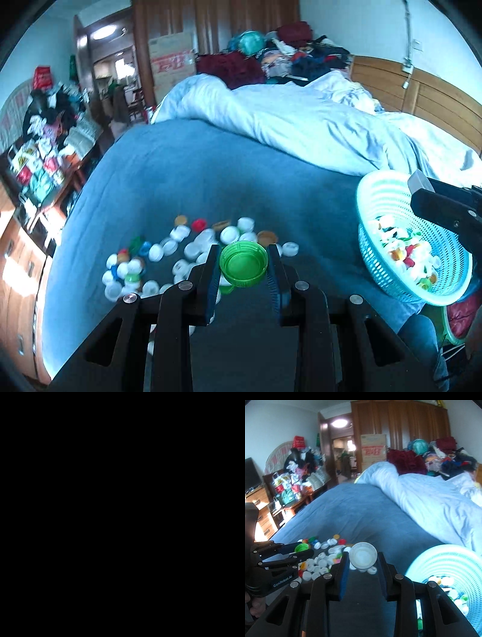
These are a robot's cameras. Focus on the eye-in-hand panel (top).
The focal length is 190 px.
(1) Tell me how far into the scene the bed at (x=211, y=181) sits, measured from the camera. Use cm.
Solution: 53.0 centimeters
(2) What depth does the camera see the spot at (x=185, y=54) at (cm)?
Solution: 117.1 centimeters
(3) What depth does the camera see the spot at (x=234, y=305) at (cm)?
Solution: 26.2 centimeters
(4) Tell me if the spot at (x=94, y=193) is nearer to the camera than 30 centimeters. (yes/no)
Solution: no
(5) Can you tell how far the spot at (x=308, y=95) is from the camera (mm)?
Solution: 1023 millimeters
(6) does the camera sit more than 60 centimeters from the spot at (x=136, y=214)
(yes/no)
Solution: no
